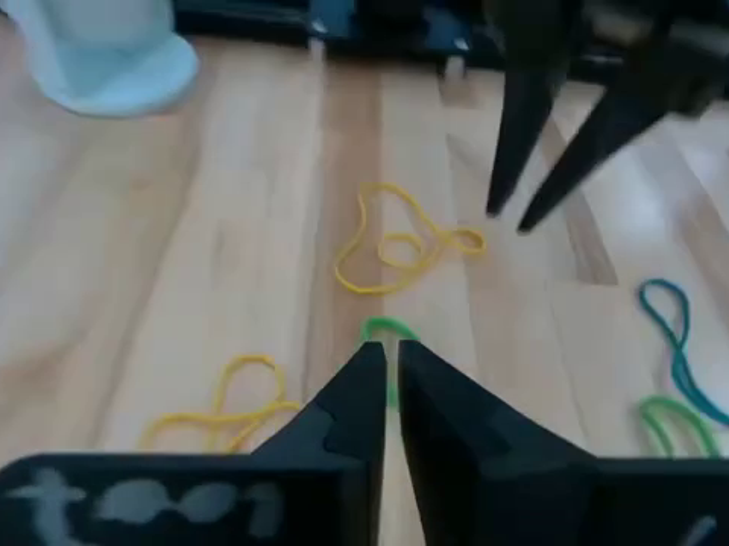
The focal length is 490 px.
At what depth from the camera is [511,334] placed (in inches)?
9.54

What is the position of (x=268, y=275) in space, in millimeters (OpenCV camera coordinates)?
(-49, 1, 247)

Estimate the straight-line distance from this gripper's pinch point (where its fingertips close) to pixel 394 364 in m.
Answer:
0.111

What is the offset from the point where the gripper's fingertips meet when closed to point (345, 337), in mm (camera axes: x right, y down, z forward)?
(-16, 10, 120)

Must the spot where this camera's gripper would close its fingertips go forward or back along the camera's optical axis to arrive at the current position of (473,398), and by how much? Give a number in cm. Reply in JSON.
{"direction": "back", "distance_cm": 3.3}

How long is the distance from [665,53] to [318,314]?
0.167 m

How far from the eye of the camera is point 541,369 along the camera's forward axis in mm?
232

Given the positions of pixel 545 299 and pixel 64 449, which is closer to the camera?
pixel 64 449

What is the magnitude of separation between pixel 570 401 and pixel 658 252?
0.417 ft

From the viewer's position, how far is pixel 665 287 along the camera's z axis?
0.901ft

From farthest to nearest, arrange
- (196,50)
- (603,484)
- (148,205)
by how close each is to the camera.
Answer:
(196,50) → (148,205) → (603,484)

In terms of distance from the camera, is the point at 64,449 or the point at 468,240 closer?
the point at 64,449

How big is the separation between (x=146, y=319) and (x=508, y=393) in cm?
16.8

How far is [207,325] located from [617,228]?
0.800ft

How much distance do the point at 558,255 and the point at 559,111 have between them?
15.5 cm

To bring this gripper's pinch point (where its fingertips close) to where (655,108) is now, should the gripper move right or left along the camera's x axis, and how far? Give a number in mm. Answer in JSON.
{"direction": "right", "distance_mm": 91}

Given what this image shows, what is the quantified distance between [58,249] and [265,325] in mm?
114

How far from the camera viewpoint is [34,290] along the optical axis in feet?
0.739

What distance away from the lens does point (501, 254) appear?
0.276 m

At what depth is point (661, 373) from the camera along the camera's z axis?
238 mm

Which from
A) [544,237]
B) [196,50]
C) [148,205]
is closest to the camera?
[148,205]

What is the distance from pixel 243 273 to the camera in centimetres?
24.6

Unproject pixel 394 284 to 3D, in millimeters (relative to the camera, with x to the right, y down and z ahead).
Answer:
(15, 6, 253)

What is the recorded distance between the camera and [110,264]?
0.785 feet

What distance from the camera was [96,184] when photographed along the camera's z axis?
0.273 meters

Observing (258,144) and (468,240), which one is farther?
(258,144)

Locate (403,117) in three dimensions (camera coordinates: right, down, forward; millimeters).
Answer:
(27, -110, 349)
